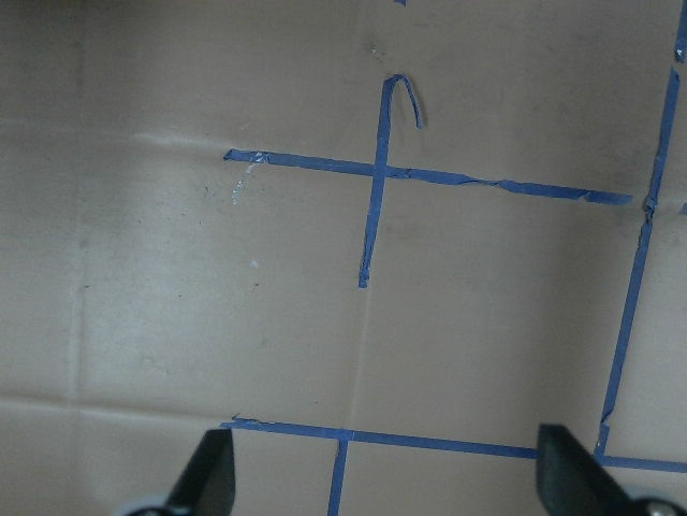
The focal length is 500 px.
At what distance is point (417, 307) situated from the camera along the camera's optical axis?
1.455 ft

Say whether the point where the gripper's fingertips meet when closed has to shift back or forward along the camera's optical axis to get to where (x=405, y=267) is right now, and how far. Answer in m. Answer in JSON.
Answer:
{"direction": "forward", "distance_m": 0.278}

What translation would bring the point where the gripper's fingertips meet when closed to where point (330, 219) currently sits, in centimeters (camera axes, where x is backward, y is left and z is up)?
(-27.1, 2.5, 9.1)

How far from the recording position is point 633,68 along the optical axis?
1.358 feet

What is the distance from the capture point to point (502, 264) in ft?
1.44

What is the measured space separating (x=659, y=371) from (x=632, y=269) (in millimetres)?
101

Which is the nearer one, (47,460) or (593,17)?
(593,17)

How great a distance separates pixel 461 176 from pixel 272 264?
0.18 metres

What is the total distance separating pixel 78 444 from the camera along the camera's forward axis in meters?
0.46

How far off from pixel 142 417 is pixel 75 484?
0.10m

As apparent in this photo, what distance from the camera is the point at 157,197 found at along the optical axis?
426 millimetres

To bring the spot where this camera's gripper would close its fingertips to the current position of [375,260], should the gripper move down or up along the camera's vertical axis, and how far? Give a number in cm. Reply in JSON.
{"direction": "up", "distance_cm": 5.5}

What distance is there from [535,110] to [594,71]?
0.188 ft

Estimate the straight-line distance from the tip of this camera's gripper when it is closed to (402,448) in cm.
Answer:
32.9

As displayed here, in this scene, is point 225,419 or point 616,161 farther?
point 225,419

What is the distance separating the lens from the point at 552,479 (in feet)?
0.44

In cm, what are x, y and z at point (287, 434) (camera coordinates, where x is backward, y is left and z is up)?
(-46.0, 5.4, -16.3)

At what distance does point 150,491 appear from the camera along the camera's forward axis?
18.40 inches

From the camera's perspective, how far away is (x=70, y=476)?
18.26 inches

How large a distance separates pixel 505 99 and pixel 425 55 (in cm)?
7.6

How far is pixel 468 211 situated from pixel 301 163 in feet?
0.49

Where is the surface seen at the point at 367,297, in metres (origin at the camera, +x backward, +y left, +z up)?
(-0.441, -0.019, -0.035)

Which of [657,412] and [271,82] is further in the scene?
[657,412]

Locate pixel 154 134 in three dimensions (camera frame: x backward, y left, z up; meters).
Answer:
(-0.418, 0.161, 0.103)

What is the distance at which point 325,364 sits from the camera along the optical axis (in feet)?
1.48
